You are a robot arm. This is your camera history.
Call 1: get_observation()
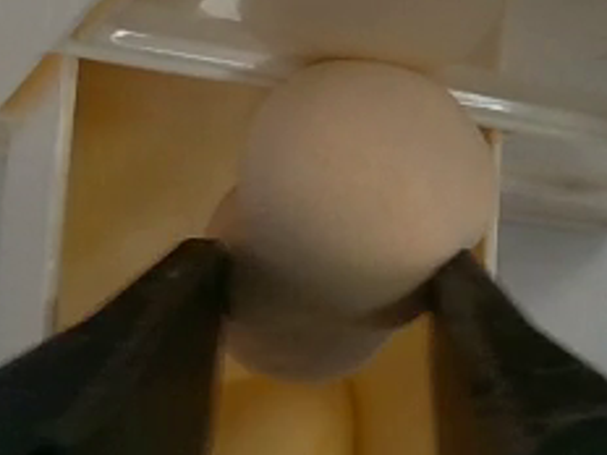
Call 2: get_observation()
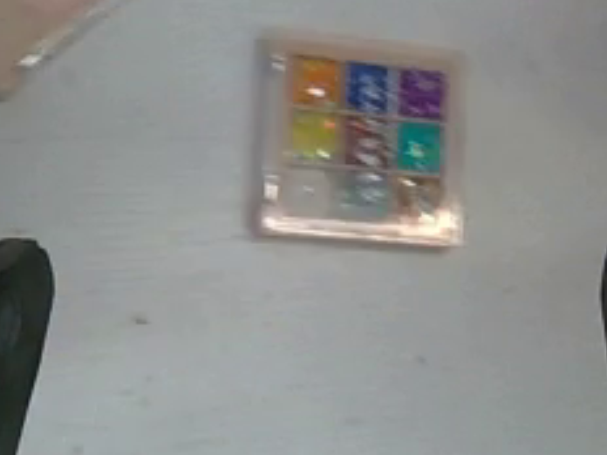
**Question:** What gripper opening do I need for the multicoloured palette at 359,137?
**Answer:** About 7.3 cm, judging by the image.

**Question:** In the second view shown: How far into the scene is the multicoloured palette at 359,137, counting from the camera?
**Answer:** I'd say 35.6 cm.

